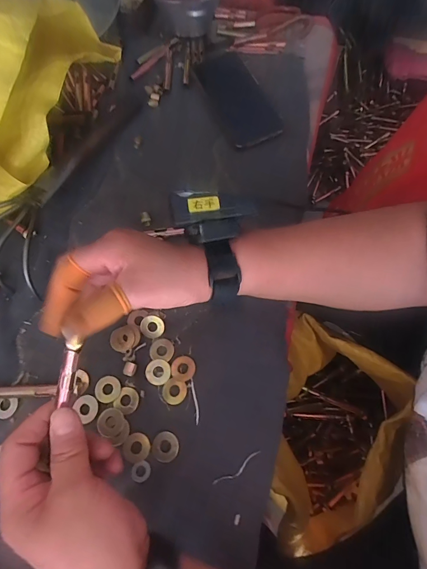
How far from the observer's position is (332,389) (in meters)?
0.540

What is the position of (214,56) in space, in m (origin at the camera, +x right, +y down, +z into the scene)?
(0.002, -0.346, 0.471)

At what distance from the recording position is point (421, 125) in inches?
16.20

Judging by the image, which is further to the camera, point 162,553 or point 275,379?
point 275,379

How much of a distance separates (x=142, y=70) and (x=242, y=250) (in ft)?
1.253

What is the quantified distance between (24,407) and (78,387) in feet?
0.195

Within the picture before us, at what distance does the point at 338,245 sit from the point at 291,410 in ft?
1.178

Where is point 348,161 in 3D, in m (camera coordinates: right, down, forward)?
(0.388, -0.353, 0.901)

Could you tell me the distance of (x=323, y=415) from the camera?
1.751 ft

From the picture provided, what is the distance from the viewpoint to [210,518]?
28.3 centimetres

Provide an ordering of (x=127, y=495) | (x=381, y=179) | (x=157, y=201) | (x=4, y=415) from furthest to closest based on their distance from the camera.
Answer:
(x=381, y=179) > (x=157, y=201) > (x=4, y=415) > (x=127, y=495)

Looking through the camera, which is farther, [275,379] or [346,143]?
[346,143]

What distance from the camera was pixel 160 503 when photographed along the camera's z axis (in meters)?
0.290

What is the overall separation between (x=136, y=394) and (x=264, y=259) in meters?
0.183

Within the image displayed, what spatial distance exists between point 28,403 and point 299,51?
0.598m

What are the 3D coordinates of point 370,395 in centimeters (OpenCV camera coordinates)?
(26.4, 18.6, 54.9)

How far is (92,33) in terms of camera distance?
360mm

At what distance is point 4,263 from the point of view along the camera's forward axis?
0.371 meters

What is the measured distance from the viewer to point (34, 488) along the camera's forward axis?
21.4 cm

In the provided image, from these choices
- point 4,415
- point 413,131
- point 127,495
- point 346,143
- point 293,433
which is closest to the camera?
point 127,495

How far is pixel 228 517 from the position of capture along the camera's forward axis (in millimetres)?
284

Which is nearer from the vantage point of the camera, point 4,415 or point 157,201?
point 4,415

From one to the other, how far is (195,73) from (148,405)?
0.443 metres
